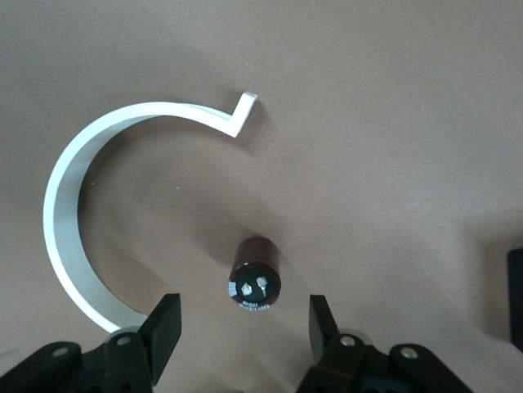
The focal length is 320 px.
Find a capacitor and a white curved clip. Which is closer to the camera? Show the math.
Capacitor: at (255, 284), depth ~ 16.7 cm
White curved clip: at (78, 278), depth ~ 20.5 cm
Comparison: 16.7 < 20.5
Answer: capacitor
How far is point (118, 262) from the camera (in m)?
0.220
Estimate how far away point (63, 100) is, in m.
0.200
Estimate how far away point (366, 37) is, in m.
0.187
